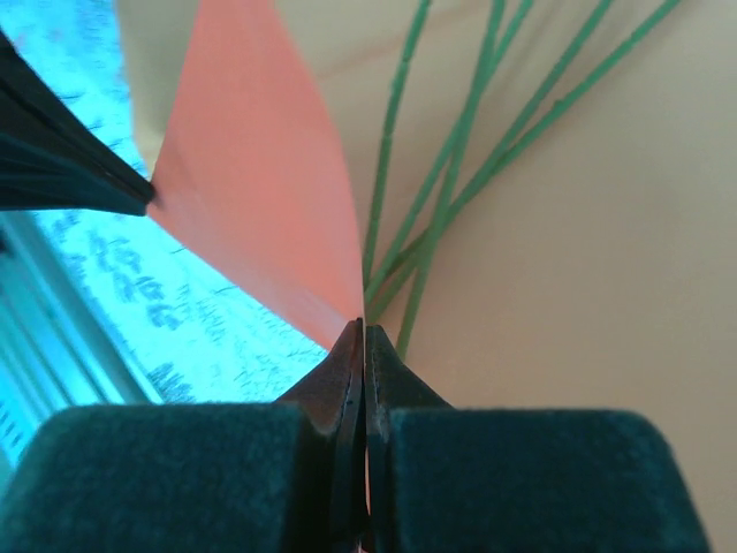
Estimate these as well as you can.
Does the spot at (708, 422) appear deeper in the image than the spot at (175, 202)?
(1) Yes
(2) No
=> (2)
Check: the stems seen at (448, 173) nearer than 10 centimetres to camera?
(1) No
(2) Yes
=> (1)
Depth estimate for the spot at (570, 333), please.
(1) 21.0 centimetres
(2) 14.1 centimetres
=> (1)
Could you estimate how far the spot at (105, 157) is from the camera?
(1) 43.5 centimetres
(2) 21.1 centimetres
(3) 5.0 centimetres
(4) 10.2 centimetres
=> (2)
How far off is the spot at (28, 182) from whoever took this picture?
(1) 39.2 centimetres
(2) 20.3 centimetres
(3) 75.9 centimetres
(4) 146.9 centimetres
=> (2)
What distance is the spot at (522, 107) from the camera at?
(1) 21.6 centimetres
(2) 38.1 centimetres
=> (1)
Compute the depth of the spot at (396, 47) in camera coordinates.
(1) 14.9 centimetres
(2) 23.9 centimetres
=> (2)
